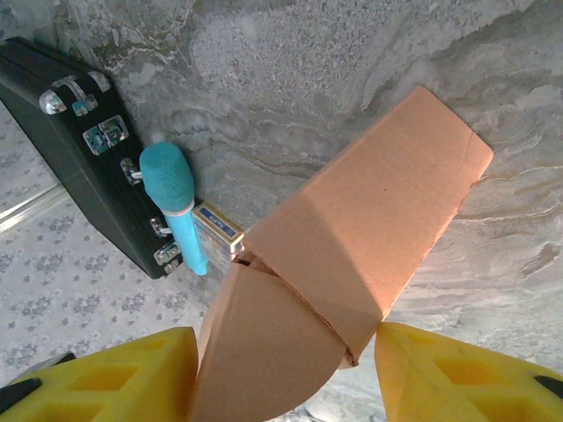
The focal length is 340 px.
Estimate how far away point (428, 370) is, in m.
0.066
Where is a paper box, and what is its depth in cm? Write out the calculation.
Location: (325, 267)
Endpoints: (260, 222), (390, 308)
Span in pixels = sqrt((390 - 260)^2 + (308 - 222)^2) = 156 px
True span ≈ 4.3 cm
Depth = focal length * true span / span in pixels = 340 * 4.3 / 156 = 9.4 cm
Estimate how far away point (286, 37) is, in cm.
16.6
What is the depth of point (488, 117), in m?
0.127
